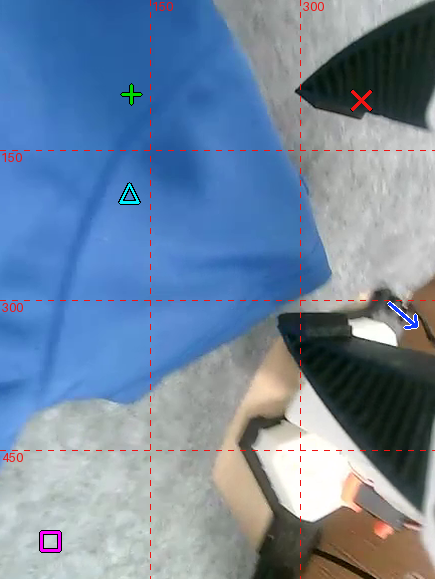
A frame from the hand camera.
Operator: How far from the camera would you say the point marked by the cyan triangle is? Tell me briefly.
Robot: 6.1 inches from the camera.
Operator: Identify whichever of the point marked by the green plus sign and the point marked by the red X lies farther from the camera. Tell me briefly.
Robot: I'd go with the point marked by the green plus sign.
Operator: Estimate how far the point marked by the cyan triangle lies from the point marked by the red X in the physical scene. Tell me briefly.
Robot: Just about 3.4 inches.
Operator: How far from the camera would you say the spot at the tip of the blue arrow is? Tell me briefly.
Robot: Depth: 11.1 inches.
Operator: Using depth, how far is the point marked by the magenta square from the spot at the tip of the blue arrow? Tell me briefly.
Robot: The distance is about 9.0 inches.
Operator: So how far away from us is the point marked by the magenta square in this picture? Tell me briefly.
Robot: About 6.6 inches.
